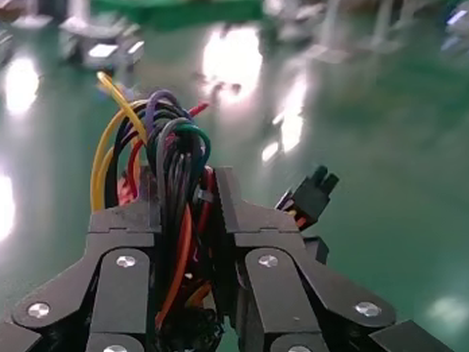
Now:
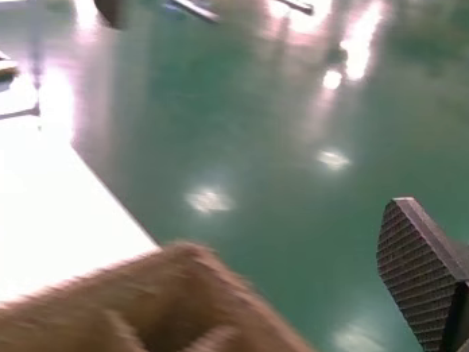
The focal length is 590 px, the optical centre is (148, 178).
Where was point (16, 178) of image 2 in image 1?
out of view
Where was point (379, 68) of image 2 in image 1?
[312, 136]
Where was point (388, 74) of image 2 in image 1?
[322, 142]
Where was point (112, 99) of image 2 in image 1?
[38, 193]
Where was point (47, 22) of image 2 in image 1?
out of view
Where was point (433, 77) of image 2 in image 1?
[363, 143]
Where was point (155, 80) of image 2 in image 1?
[84, 169]
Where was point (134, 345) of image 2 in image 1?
out of view
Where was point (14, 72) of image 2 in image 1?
out of view
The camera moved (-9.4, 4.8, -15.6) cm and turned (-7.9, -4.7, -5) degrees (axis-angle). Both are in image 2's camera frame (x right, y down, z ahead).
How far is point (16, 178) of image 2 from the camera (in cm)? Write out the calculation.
In image 1: out of view, so can't triangulate
Estimated depth ≈ 106.5 cm
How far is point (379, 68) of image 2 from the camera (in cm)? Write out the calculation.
In image 1: (312, 136)
Lens distortion: small
Corrected for the turn = (312, 136) rotated by (7.9, 4.7, 5) degrees = (376, 68)
Disparity in x = 376 − 379 = -3 px, too small to triangulate
Estimated depth ≈ 330.0 cm
